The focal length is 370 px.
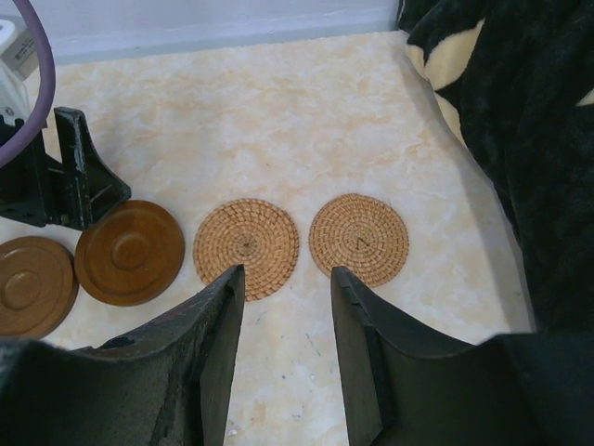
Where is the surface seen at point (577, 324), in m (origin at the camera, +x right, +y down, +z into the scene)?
(0.208, 0.073, 0.266)

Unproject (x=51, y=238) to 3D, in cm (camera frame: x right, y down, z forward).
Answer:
(-26.0, 1.3, 38.2)

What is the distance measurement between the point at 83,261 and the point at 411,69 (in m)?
0.43

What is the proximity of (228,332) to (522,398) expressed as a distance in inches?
3.72

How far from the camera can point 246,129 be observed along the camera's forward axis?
1.377 ft

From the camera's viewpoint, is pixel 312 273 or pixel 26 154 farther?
pixel 312 273

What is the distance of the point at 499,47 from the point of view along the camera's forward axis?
0.31 meters

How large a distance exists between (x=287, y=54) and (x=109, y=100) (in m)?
0.23

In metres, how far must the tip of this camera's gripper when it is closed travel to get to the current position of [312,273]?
0.21

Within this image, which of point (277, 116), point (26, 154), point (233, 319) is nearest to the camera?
point (233, 319)

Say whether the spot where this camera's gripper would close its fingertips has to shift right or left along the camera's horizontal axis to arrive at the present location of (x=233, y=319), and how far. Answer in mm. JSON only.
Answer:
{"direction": "left", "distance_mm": 18}

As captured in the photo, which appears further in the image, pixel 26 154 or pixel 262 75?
pixel 262 75

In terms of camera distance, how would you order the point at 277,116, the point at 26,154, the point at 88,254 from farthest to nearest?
1. the point at 277,116
2. the point at 88,254
3. the point at 26,154

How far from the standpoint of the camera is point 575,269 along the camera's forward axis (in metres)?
0.27

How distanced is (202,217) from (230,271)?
25.8 cm

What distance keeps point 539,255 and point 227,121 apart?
1.127 feet

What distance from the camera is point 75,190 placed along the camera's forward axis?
0.30 metres

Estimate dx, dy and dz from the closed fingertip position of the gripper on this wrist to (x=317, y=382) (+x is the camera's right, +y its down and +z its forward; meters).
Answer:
(0.023, 0.120, 0.177)

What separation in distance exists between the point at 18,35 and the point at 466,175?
41.0 centimetres

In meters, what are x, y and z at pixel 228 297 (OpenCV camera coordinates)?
(-0.022, 0.023, 0.116)

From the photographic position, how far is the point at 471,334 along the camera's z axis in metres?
0.34

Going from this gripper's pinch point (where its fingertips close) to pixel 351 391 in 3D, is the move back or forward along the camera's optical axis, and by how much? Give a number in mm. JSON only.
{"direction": "back", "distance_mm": 48}

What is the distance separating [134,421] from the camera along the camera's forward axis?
5.4 centimetres

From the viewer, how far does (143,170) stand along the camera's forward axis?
0.41m

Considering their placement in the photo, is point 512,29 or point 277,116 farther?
point 277,116

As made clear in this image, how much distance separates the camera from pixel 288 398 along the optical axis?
32.3 cm

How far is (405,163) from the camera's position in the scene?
1.304ft
